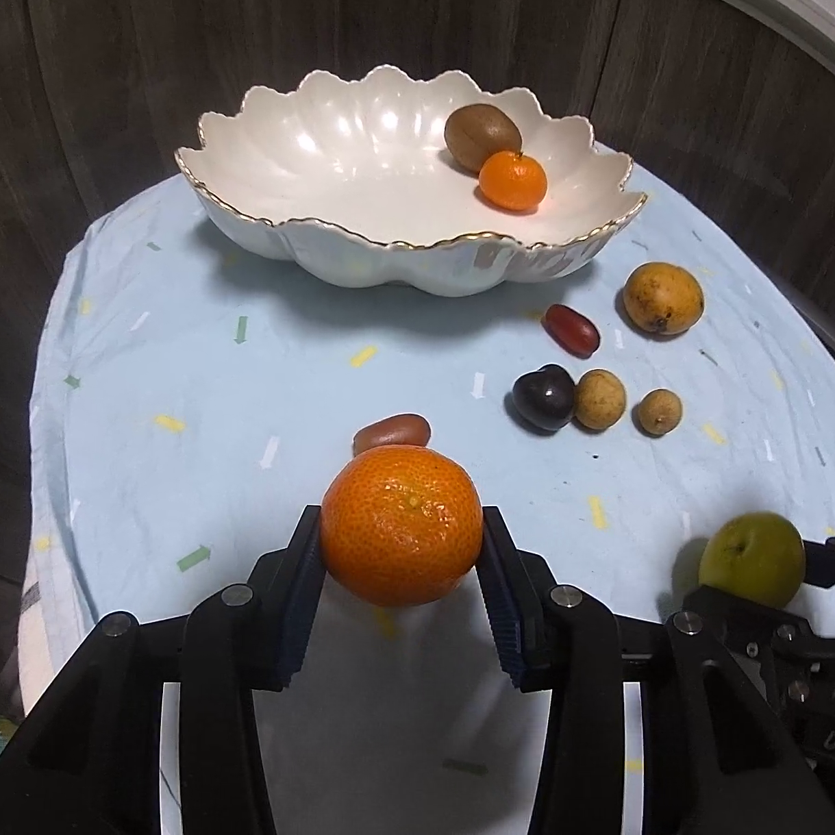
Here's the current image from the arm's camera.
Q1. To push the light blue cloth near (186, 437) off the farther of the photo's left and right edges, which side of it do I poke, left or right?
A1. left

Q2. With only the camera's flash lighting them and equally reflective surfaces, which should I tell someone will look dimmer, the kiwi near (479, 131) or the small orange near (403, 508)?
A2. the kiwi

